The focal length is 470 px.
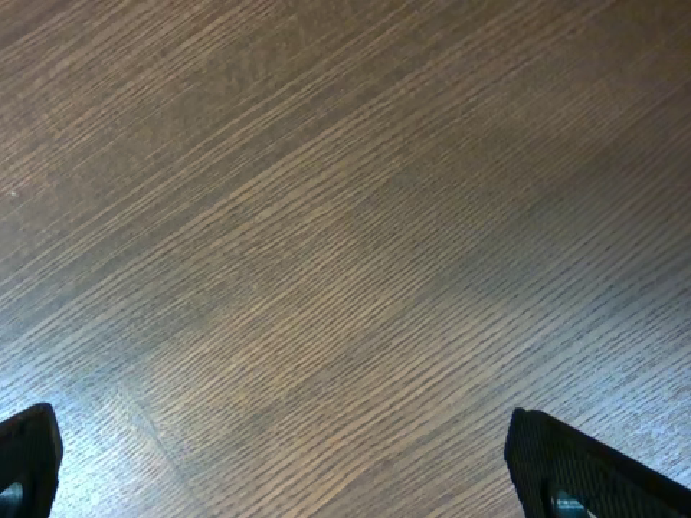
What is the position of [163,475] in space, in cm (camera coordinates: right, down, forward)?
(-8.5, 10.1, 20.8)

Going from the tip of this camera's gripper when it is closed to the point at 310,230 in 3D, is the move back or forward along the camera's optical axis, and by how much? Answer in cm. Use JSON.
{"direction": "forward", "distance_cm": 12.4}

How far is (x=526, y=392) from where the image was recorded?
222mm

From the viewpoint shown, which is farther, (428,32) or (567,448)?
(428,32)

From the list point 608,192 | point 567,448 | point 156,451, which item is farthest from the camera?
point 608,192

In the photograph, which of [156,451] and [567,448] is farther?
[156,451]

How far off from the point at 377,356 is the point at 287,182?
0.300 feet

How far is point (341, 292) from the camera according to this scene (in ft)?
0.72

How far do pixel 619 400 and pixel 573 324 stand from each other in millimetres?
40

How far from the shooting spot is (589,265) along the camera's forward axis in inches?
8.95

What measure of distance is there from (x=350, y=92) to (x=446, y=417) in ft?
0.52

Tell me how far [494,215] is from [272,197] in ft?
0.34

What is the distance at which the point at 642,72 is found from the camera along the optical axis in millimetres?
234

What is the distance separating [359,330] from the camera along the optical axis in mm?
218

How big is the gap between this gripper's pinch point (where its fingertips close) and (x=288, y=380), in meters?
0.12

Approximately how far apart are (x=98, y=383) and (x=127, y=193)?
91mm

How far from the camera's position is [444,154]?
0.738 feet

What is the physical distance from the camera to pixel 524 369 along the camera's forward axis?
223 mm

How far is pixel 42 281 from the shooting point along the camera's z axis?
0.21 metres

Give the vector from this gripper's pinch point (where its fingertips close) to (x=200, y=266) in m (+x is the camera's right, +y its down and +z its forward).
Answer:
(-0.058, -0.031, 0.119)

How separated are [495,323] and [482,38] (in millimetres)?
135

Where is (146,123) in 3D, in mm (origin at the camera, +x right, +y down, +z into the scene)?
(-96, -65, 215)

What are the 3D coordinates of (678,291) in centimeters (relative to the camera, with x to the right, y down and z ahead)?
(15.1, 1.5, 23.0)

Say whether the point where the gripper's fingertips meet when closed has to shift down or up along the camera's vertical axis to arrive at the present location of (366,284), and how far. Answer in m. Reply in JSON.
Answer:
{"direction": "up", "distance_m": 0.023}

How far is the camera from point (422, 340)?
220 mm

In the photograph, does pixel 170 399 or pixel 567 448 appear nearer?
pixel 567 448

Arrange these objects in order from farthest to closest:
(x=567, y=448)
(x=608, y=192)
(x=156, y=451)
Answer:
(x=608, y=192), (x=156, y=451), (x=567, y=448)
